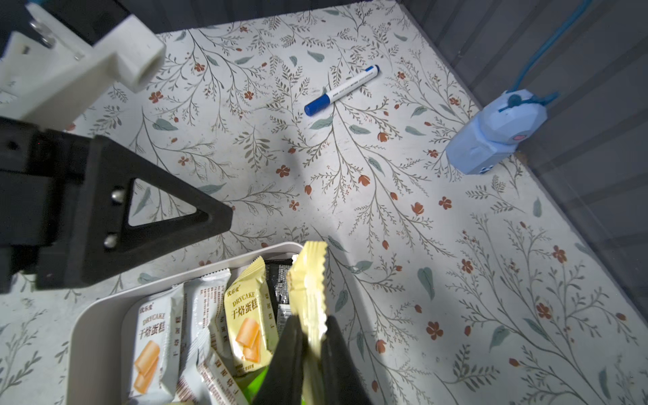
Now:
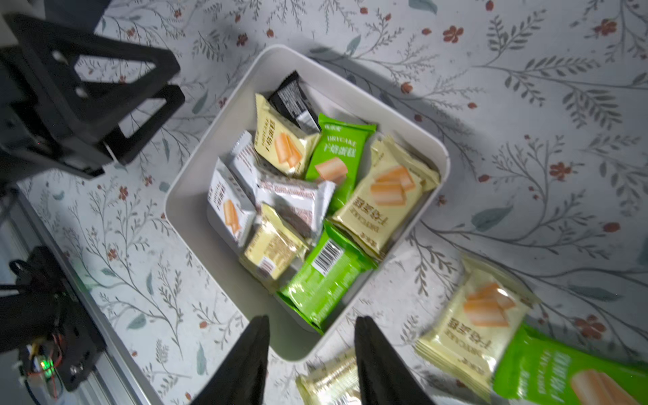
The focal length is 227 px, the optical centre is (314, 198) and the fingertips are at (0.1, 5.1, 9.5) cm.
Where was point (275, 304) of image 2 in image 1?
out of view
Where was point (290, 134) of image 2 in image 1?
[263, 330]
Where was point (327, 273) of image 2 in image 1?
out of view
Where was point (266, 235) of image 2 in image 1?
out of view
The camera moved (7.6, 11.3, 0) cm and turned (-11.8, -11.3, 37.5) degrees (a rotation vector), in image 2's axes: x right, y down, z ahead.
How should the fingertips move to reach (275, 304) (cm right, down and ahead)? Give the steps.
Same point in image 1: out of view, so can't triangulate
Estimated depth ≈ 22.0 cm
Right of the camera ≈ -3.7 cm
Down from the camera ≈ 9.6 cm
From the fingertips = (right, down, depth) − fingertips = (-3.7, 9.6, 22.0) − (0.1, 5.1, 9.5) = (-3.8, 4.5, 12.5) cm
Would closing now pinch that exact spot? no
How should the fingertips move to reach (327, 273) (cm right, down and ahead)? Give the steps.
Same point in image 1: out of view, so can't triangulate
Estimated depth ≈ 18.2 cm
Right of the camera ≈ 1.1 cm
Down from the camera ≈ 5.6 cm
From the fingertips = (right, down, depth) − fingertips = (1.1, 5.6, 18.2) − (0.1, 5.1, 9.5) = (1.0, 0.5, 8.7) cm
Would closing now pinch that exact spot? no
